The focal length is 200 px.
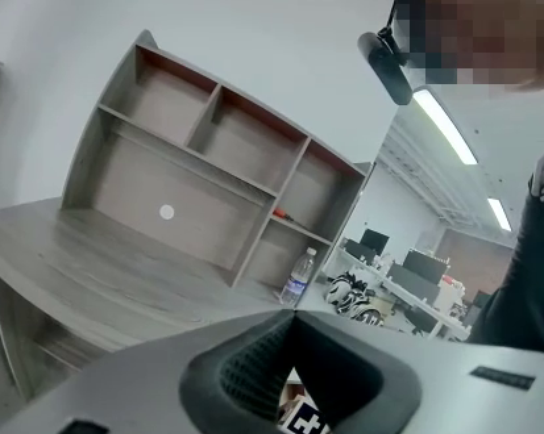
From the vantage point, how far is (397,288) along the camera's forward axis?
87.81 inches

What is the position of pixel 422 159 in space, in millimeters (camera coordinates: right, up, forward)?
(2514, 990, 2755)

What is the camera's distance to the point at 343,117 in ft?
2.32

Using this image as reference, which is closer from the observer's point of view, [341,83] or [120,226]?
[120,226]

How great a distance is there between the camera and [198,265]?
0.66 metres

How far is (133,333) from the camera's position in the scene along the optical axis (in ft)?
0.97

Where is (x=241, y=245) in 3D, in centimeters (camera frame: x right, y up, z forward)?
(-11.2, -10.4, 73.0)

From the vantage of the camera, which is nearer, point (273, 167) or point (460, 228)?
point (273, 167)

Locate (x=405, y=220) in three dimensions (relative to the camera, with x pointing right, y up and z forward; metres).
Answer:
(3.144, -0.074, 4.118)

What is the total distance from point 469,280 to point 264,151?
5466 millimetres

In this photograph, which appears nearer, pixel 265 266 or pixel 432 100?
pixel 265 266

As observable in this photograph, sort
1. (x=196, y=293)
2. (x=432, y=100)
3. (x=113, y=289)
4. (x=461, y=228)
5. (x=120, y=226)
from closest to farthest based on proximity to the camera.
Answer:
(x=113, y=289)
(x=196, y=293)
(x=120, y=226)
(x=432, y=100)
(x=461, y=228)

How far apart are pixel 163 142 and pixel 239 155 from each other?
24.4 centimetres

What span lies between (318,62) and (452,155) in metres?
3.00

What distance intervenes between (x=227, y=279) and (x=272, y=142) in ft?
1.63

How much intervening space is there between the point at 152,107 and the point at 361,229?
4175 mm

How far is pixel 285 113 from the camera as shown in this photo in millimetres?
662

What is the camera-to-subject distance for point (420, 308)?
1.97 m

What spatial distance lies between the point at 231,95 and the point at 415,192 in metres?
4.91

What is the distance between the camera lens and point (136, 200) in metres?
0.62

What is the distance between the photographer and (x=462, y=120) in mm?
1584

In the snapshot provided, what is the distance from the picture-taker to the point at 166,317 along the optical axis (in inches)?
14.71

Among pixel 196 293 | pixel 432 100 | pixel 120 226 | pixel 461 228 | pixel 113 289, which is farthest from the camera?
pixel 461 228
